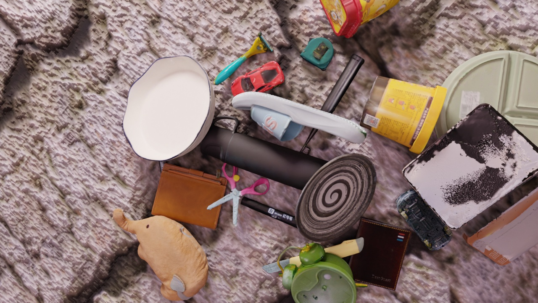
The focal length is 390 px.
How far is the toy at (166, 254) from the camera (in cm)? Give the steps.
Opposite edges: (120, 208), (180, 300)
Physical span across the line of sight ≈ 21.3 cm
Span in pixels = √((180 − 120)² + (300 − 208)²) = 110 px
Depth = focal length × physical span / span in pixels = 390 × 21.3 / 110 = 75.5 cm
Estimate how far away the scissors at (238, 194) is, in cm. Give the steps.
Opposite edges: (226, 163), (208, 210)
Physical span across the line of sight ≈ 9.5 cm
Span in pixels = √((226 − 208)² + (210 − 163)²) = 50 px
Depth = focal length × physical span / span in pixels = 390 × 9.5 / 50 = 74.1 cm
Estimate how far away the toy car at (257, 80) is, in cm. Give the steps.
Opposite edges: (232, 94), (281, 69)
Physical span across the line of sight ≈ 10.7 cm
Span in pixels = √((281 − 232)² + (94 − 69)²) = 55 px
Depth = focal length × physical span / span in pixels = 390 × 10.7 / 55 = 75.9 cm
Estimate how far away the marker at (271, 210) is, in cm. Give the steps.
Opposite edges: (241, 199), (296, 222)
Physical span across the line of sight ≈ 11.5 cm
Span in pixels = √((296 − 241)² + (222 − 199)²) = 60 px
Depth = focal length × physical span / span in pixels = 390 × 11.5 / 60 = 74.8 cm
